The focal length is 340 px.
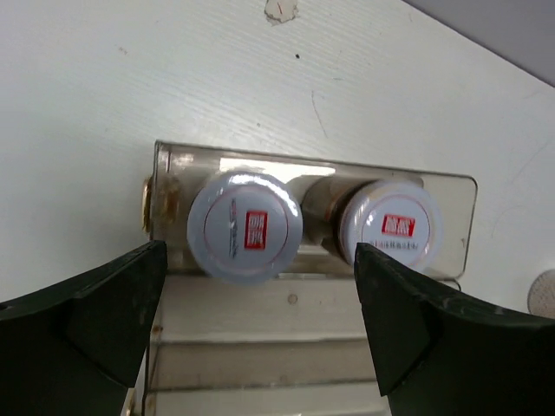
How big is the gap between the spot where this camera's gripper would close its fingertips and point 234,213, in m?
0.034

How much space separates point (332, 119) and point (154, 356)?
244 mm

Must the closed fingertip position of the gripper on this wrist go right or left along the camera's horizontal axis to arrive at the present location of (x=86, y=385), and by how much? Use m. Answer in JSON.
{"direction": "left", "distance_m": 0.042}

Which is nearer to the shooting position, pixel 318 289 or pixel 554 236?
pixel 318 289

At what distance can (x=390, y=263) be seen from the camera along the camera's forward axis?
11.3cm

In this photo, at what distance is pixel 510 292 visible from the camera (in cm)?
34.6

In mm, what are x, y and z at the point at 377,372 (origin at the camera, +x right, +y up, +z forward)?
(37, -56, 117)

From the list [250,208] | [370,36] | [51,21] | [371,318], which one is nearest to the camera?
[371,318]

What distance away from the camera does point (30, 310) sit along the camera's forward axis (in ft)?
0.238

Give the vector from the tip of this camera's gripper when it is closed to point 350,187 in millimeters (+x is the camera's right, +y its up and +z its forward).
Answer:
(56, 32, 66)

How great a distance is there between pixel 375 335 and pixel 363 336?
21.6 centimetres

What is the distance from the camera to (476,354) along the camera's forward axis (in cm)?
6.0

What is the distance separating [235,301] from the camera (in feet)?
0.936

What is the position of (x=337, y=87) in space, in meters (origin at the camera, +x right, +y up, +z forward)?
(0.055, 0.102, 0.280)

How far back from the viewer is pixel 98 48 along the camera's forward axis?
0.787 feet

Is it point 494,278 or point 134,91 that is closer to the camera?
point 134,91

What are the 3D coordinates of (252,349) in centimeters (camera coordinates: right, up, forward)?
(-1.6, -12.0, 29.4)

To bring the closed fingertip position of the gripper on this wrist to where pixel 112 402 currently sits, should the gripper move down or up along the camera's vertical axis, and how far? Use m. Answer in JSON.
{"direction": "down", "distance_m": 0.040}

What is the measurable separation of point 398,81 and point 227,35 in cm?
14.8

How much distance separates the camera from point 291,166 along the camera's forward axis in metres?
0.277

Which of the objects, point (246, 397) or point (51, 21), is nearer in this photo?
point (51, 21)

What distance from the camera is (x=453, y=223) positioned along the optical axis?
0.250m

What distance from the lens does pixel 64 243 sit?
0.252 meters

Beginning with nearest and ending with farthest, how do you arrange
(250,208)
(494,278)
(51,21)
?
(250,208) → (51,21) → (494,278)

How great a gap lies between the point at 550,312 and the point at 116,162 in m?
0.418

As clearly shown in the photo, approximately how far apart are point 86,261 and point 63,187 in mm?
57

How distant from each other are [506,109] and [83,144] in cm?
36.8
